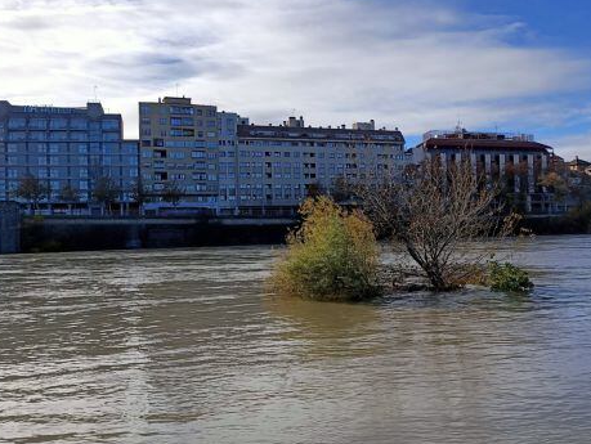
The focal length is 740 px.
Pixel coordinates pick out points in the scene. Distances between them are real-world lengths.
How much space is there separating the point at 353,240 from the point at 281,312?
367 centimetres

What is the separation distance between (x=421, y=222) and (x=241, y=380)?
13062 mm

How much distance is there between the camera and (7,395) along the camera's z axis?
36.1ft

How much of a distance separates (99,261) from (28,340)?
40.0m

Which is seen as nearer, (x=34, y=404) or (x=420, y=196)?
(x=34, y=404)

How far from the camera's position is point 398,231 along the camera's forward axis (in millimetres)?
24290

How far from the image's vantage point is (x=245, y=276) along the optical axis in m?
35.4

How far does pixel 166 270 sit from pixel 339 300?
20928mm

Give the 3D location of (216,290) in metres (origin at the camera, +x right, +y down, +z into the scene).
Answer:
(-3.01, 2.62, 28.16)

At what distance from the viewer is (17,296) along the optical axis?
1094 inches

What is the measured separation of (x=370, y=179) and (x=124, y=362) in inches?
550

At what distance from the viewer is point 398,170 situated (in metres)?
27.1

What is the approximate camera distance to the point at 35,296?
27658 millimetres

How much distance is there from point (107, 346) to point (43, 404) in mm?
5088

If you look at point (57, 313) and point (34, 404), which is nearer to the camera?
point (34, 404)

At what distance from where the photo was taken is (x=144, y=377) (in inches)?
479

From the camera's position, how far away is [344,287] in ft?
74.1

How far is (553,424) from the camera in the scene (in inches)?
350

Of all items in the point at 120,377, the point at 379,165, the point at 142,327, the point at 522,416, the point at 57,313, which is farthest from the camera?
the point at 379,165

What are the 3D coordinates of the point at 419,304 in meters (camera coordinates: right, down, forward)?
(3.59, 2.40, 21.46)

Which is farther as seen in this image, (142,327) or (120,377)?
(142,327)

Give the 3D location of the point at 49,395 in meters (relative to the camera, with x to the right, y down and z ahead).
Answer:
(-3.68, 2.60, 10.96)

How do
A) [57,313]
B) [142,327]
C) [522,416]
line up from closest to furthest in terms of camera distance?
[522,416] < [142,327] < [57,313]
